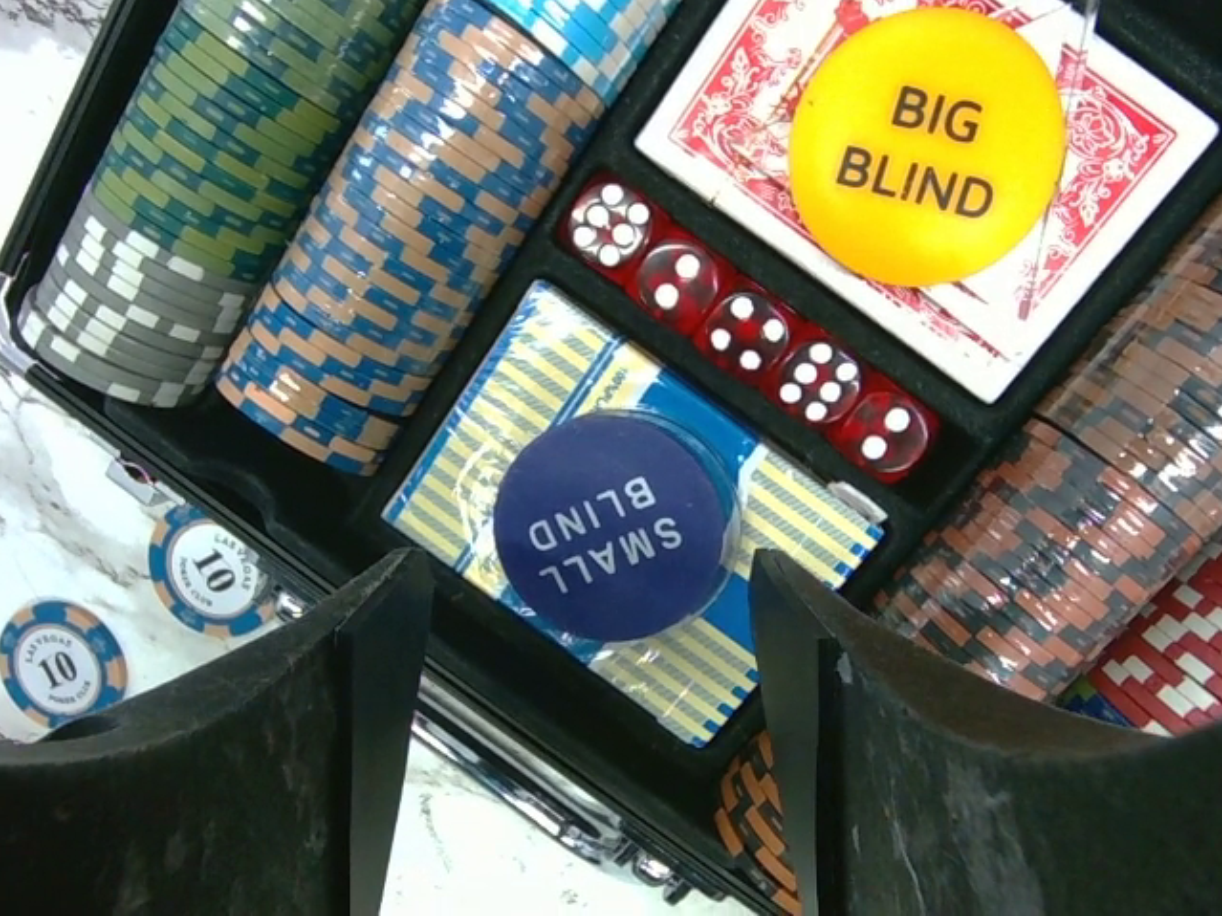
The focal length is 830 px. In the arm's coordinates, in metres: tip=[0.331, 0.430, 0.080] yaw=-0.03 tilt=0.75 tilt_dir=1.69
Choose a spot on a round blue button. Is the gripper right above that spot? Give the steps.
Round blue button: pixel (614, 509)
Spot straight below the gripper: (612, 539)
Offset right in the picture ≈ 0.001 m
Offset up in the picture ≈ 0.007 m
Picture right, in the arm's axes = (cos(yaw), sin(yaw)) = (cos(-0.03), sin(-0.03)) = (1.000, -0.030)
Picture up, in the arm's axes = (-sin(yaw), cos(yaw)) = (0.030, 1.000)
Move = offset right × picture right + offset up × picture up = 0.001 × (1.000, -0.030) + 0.007 × (0.030, 1.000) = (0.001, 0.007) m
New position = tip + move = (0.331, 0.430) + (0.001, 0.007) = (0.332, 0.437) m
Distance to move = √(0.001² + 0.007²) = 0.007 m
Lined up (within 0.02 m)? 0.007 < 0.02, so yes
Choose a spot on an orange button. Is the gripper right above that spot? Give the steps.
Orange button: pixel (930, 132)
Spot straight below the gripper: (612, 539)
Offset right in the picture ≈ 0.060 m
Offset up in the picture ≈ 0.077 m
Picture right, in the arm's axes = (cos(yaw), sin(yaw)) = (cos(-0.03), sin(-0.03)) = (1.000, -0.030)
Picture up, in the arm's axes = (-sin(yaw), cos(yaw)) = (0.030, 1.000)
Move = offset right × picture right + offset up × picture up = 0.060 × (1.000, -0.030) + 0.077 × (0.030, 1.000) = (0.062, 0.075) m
New position = tip + move = (0.331, 0.430) + (0.062, 0.075) = (0.393, 0.505) m
Distance to move = √(0.062² + 0.075²) = 0.097 m
Lined up (within 0.02 m)? 0.097 ≥ 0.02, so no
